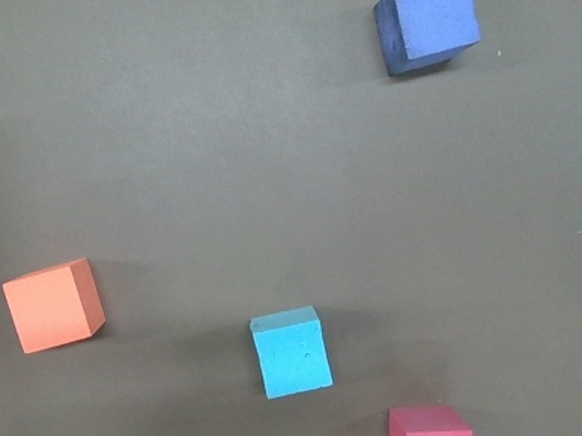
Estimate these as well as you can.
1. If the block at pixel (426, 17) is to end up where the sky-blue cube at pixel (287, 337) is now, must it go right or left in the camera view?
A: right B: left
B
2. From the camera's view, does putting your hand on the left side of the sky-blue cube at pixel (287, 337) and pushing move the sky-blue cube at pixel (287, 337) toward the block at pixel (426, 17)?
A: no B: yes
B
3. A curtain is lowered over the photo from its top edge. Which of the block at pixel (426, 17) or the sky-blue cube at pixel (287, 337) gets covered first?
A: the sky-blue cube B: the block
B
